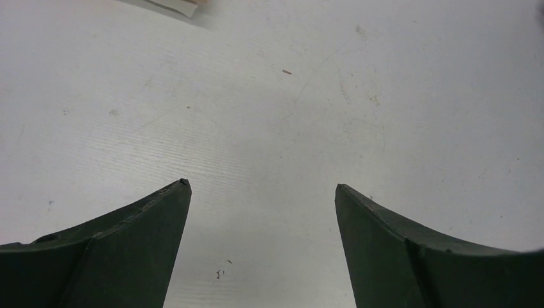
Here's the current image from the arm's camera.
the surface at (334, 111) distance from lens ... 34.8 cm
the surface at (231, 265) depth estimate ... 28.6 cm
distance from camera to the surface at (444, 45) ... 42.3 cm
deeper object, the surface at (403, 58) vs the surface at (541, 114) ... The surface at (541, 114)
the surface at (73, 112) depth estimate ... 26.3 cm
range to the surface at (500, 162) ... 42.3 cm
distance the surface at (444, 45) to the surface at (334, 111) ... 23.3 cm
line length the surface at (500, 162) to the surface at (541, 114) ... 14.0 cm
